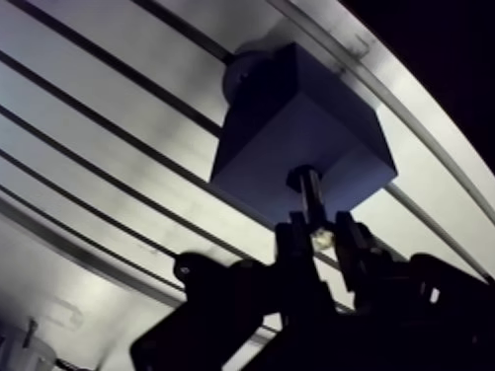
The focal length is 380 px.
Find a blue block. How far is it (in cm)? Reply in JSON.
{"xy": [299, 121], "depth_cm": 17.9}
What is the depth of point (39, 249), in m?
0.369
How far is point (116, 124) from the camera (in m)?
0.278
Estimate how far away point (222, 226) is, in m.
0.336
